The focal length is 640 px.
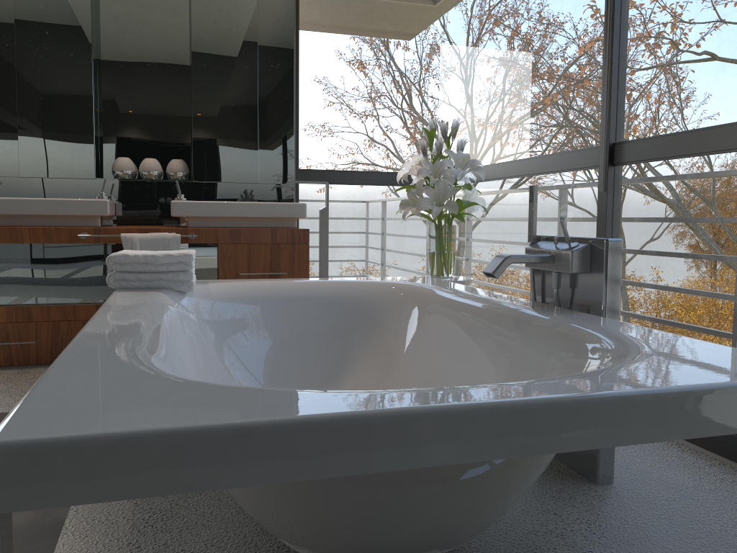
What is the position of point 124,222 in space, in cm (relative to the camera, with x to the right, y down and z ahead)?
(-145, -28, 378)

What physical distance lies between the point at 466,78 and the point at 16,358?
21562 mm

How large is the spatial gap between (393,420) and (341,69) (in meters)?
6.34

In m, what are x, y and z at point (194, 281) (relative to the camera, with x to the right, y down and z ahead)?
(-0.66, 0.04, 2.41)

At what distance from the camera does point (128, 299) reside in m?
2.01

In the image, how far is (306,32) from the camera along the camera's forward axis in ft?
21.8

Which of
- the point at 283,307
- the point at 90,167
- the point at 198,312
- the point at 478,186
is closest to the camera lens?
the point at 198,312

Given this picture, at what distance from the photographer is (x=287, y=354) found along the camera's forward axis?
8.33ft

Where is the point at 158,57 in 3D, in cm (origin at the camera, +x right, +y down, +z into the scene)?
(-130, -132, 397)

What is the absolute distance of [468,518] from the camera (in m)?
1.21

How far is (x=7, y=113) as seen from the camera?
3562mm

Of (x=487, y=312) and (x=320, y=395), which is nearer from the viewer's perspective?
(x=320, y=395)

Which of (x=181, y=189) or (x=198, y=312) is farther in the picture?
(x=181, y=189)

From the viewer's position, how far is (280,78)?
3.98 metres

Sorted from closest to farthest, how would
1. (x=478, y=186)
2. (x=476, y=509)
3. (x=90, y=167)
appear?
1. (x=476, y=509)
2. (x=90, y=167)
3. (x=478, y=186)

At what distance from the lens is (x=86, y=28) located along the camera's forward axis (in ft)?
11.9

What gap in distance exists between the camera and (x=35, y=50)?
3.56m

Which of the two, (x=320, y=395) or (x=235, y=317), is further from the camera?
(x=235, y=317)

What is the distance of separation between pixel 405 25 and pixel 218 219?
771 centimetres

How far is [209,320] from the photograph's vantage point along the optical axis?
2390 mm

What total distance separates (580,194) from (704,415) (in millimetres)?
3585

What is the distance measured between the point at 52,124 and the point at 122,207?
1.91 feet

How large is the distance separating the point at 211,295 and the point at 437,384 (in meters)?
0.94
